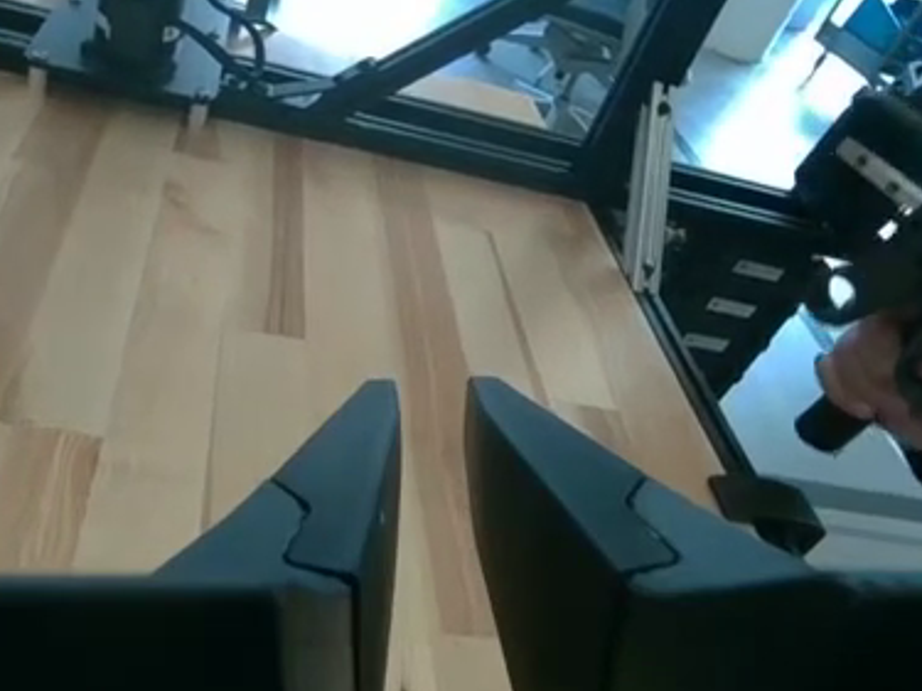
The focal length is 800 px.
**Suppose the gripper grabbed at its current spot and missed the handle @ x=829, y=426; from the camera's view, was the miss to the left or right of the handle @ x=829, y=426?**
Left.

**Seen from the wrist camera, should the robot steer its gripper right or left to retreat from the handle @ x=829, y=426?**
Left.

